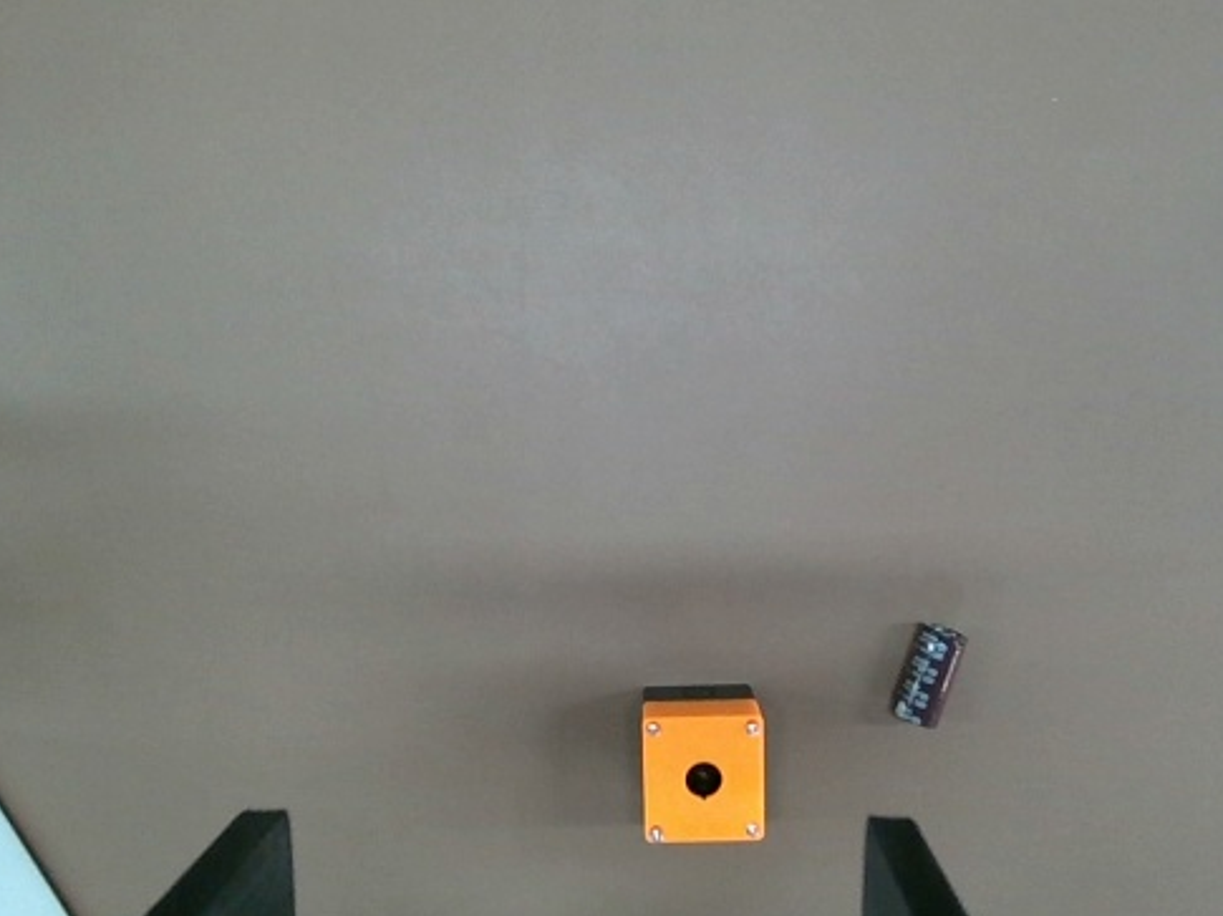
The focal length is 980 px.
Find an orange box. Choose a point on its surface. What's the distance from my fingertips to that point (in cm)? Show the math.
Where the fingertips would meet: at (587, 841), depth ≈ 16.4 cm
Orange box: at (704, 733), depth ≈ 58.2 cm
Ahead = object depth - fingertip depth = 58.2 - 16.4 = 41.8 cm
Right of the fingertips ≈ 4.2 cm
Down from the fingertips ≈ 8.8 cm
Total distance = sqrt(ahead^2 + right^2 + down^2) = sqrt(41.8^2 + 4.2^2 + 8.8^2) = 42.9 cm
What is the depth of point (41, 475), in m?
0.62
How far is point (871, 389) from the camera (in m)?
0.62
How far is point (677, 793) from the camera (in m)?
0.59
